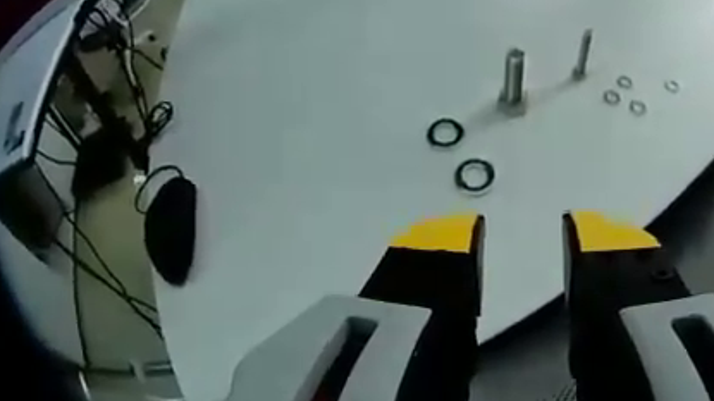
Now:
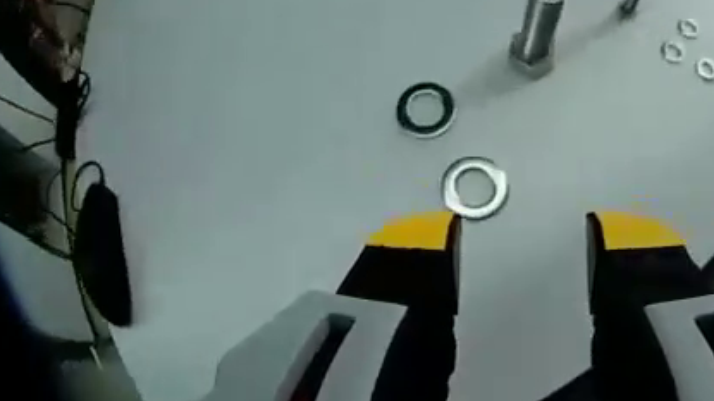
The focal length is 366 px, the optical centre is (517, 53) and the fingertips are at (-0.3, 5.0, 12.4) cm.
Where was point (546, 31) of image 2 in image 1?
[517, 83]
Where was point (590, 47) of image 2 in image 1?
[554, 97]
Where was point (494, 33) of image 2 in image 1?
[489, 89]
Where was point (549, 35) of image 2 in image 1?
[520, 85]
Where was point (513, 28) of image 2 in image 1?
[500, 84]
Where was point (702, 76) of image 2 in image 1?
[635, 112]
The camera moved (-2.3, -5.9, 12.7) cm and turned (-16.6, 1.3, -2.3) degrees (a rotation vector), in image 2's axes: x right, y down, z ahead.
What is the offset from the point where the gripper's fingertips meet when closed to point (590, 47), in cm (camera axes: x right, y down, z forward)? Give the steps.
Match in image 1: (554, 97)
Lens distortion: small
Corrected for the turn = (554, 97) rotated by (16.6, -1.3, 2.3) degrees = (546, -9)
Parallax in y = -9 - 47 = -56 px
Pixels from centre = -9 - 53 = -62 px
Depth = (focal length * move down - pixels from centre * move ahead) / parallax = (366 * (-5.9) - (-62) * 12.7) / (-56) = (-2159.4 - (-787.4)) / (-56) = -1372 / (-56) = 24.5 cm
Right of the camera = (x - centre x) * depth / focal length = (590 - 517) * 24.5 / 366 = 4.9 cm
Down from the camera = (y - centre y) * depth / focal length = (47 - 53) * 24.5 / 366 = -0.4 cm
From the fingertips = (right, down, depth) - fingertips = (4.9, -0.4, 24.5) - (-0.3, 5.0, 12.4) = (5.2, -5.4, 12.1) cm
Between the fingers? no
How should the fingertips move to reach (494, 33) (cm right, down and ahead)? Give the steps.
Match in image 1: (489, 89)
Lens distortion: small
Corrected for the turn = (489, 89) rotated by (16.6, -1.3, 2.3) degrees = (481, -19)
Parallax in y = -19 - 33 = -52 px
Pixels from centre = -19 - 53 = -72 px
Depth = (focal length * move down - pixels from centre * move ahead) / parallax = (366 * (-5.9) - (-72) * 12.7) / (-52) = (-2159.4 - (-914.4)) / (-52) = -1245 / (-52) = 23.9 cm
Right of the camera = (x - centre x) * depth / focal length = (494 - 517) * 23.9 / 366 = -1.5 cm
Down from the camera = (y - centre y) * depth / focal length = (33 - 53) * 23.9 / 366 = -1.3 cm
From the fingertips = (right, down, depth) - fingertips = (-1.5, -1.3, 23.9) - (-0.3, 5.0, 12.4) = (-1.2, -6.3, 11.5) cm
Between the fingers? no
